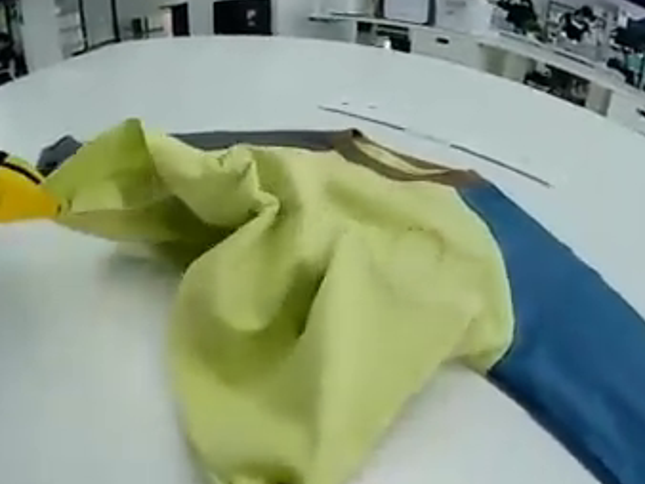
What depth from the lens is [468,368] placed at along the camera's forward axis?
18.0cm

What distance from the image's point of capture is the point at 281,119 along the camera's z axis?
465mm

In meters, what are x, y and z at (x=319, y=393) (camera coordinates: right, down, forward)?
(-0.001, 0.050, 0.126)

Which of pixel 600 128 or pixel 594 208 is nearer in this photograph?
pixel 594 208

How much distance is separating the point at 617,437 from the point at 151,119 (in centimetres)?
56.4

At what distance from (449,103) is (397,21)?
6.401 ft

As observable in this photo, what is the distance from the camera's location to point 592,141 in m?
0.541

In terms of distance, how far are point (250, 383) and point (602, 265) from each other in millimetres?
276

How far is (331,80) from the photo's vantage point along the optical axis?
644 mm

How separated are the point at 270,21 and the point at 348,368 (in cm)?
275.5

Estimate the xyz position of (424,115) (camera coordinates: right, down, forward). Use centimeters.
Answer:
(13.6, -17.2, 50.9)

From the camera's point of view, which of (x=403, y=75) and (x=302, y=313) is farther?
(x=403, y=75)

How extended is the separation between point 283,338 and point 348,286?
0.033 m

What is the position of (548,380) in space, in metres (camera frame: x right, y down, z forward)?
(0.115, 0.064, 0.170)

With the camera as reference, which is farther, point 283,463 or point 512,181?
point 512,181

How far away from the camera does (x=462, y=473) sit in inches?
5.31

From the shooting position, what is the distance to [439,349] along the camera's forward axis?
0.170 m

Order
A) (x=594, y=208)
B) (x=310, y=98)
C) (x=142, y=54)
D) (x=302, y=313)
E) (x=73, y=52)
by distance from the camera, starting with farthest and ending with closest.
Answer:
(x=73, y=52), (x=142, y=54), (x=310, y=98), (x=594, y=208), (x=302, y=313)

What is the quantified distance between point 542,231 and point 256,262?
233 millimetres

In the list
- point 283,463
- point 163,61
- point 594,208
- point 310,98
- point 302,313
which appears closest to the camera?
point 283,463

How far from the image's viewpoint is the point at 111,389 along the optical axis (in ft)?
0.516

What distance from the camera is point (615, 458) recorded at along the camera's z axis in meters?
0.132

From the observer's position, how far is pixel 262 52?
917mm
